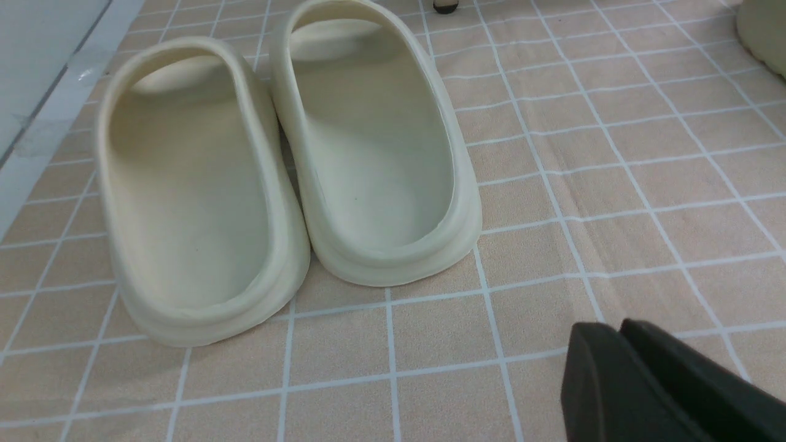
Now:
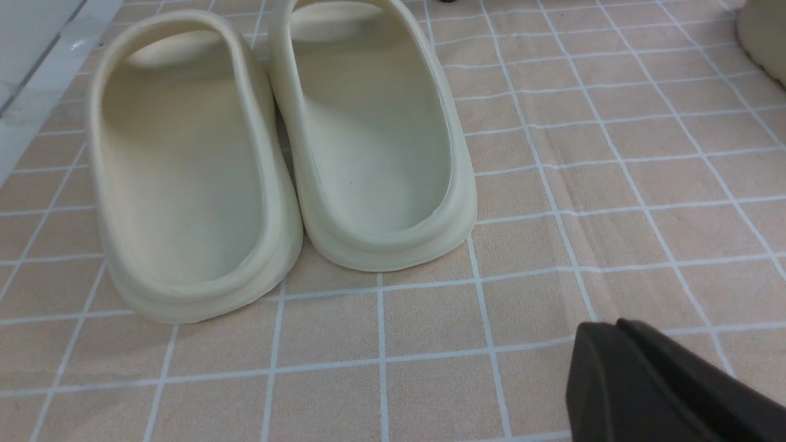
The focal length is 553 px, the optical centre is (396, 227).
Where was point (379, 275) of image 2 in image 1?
[387, 289]
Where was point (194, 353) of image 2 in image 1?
[207, 375]
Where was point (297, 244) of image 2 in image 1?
[305, 262]
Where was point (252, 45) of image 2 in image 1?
[254, 67]
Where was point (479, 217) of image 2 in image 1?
[484, 227]
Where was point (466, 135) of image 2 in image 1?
[468, 145]
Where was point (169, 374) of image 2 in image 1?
[184, 397]
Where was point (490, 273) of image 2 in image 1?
[497, 283]
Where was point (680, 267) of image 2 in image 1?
[688, 269]
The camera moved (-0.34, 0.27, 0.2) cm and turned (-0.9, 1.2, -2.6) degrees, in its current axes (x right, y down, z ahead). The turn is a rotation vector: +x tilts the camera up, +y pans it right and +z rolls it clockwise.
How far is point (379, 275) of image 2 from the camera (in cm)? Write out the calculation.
Match in image 1: (387, 289)
Lens distortion: small
With the camera's turn undone = (387, 289) rotated by (0.9, -1.2, 2.6) degrees = (373, 280)
Parallax in x = 373 - 379 = -6 px, too small to triangulate
Estimated depth ≈ 27.3 cm
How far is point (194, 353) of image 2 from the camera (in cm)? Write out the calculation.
Match in image 1: (207, 375)
Lens distortion: small
With the camera's turn undone = (207, 375) rotated by (0.9, -1.2, 2.6) degrees = (188, 358)
Parallax in x = 188 - 194 = -6 px, too small to triangulate
Estimated depth ≈ 24.9 cm
